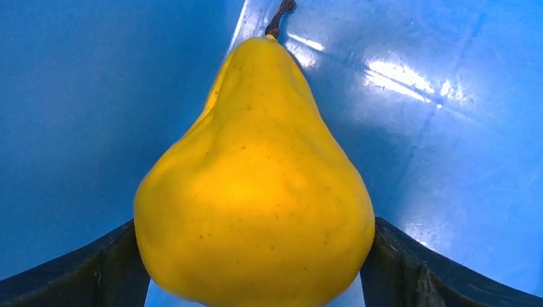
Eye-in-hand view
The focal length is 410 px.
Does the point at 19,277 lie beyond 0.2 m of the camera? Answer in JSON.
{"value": false}

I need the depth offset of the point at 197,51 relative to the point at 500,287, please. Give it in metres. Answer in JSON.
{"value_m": 0.072}

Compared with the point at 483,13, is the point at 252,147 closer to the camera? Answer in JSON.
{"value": true}

